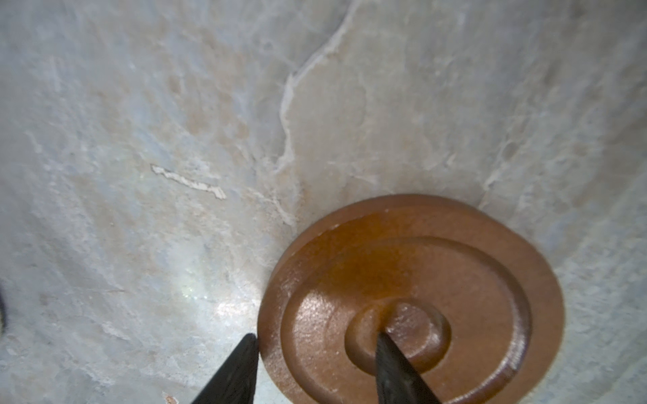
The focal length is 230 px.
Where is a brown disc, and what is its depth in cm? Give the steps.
Pixel: (407, 265)
Edge pixels: (263, 299), (562, 299)
Span in pixels = 562 - 263 = 299 px
Physical span ≈ 10.1 cm
Distance = focal length × physical span / span in pixels = 230 × 10.1 / 299 = 7.8 cm
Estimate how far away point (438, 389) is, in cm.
9.8
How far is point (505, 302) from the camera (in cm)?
7.9
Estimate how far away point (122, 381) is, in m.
0.129
